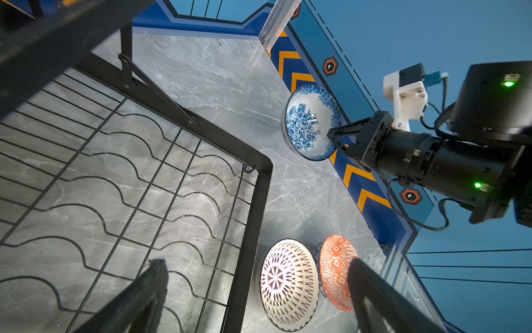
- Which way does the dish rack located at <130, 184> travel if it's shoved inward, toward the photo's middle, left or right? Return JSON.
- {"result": "right"}
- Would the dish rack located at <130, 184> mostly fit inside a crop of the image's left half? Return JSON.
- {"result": "yes"}
